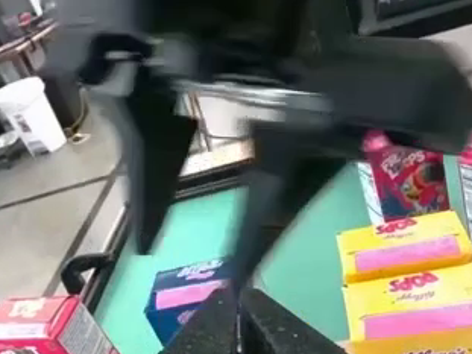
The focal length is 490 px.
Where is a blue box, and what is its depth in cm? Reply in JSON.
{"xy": [185, 284], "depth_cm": 32.1}
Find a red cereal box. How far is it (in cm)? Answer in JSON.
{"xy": [402, 172], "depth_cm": 48.6}
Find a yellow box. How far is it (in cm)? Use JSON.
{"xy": [425, 316], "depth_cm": 23.1}
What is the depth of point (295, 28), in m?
0.178
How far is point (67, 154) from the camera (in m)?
4.010
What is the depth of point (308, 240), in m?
0.581
